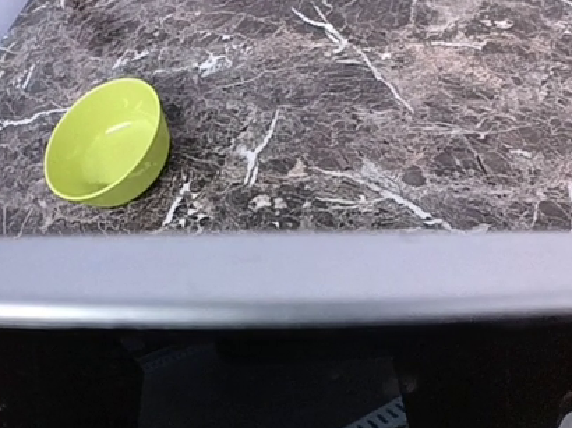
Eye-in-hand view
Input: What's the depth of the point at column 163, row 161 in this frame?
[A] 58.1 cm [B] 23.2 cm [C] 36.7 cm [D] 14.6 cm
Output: [C]
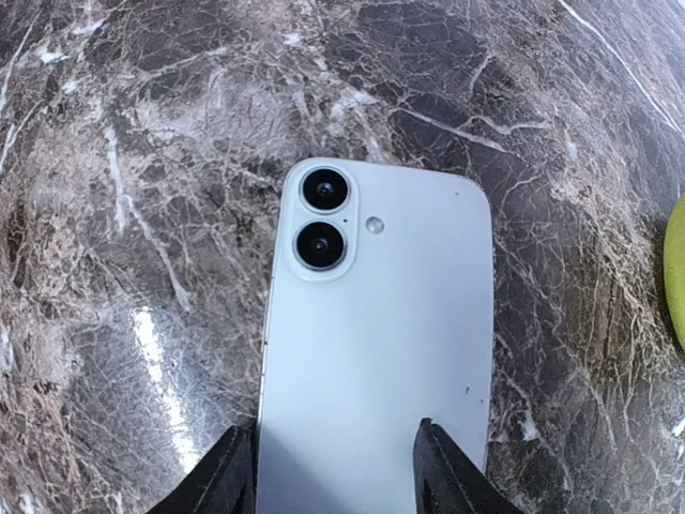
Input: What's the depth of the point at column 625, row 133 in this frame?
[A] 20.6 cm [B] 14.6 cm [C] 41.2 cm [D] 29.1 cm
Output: [B]
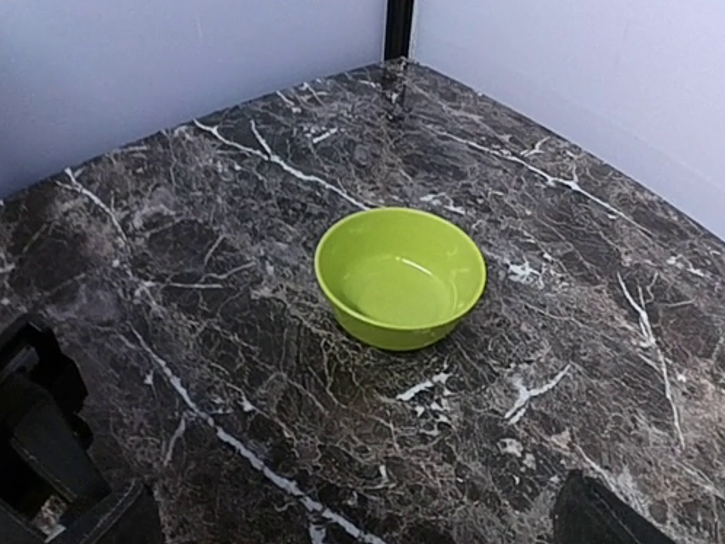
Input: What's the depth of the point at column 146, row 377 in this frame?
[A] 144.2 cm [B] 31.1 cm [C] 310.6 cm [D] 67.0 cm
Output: [B]
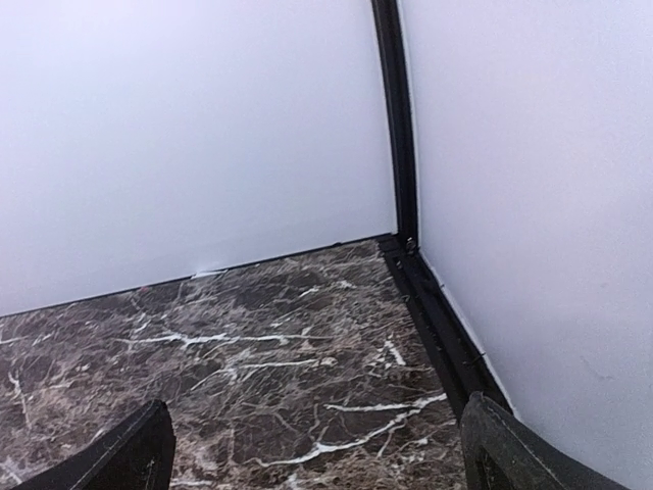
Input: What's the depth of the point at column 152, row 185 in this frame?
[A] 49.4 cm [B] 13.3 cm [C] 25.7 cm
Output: [A]
